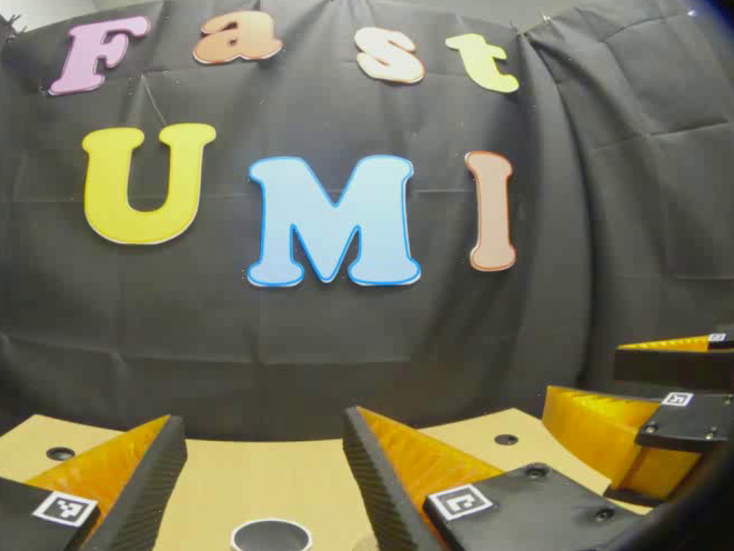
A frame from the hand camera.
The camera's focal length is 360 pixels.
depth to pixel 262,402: 73.1 cm
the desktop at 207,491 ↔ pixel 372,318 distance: 53.0 cm
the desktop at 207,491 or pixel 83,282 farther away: Pixel 83,282
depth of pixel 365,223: 79.9 cm
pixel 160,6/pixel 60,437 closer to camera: Pixel 60,437
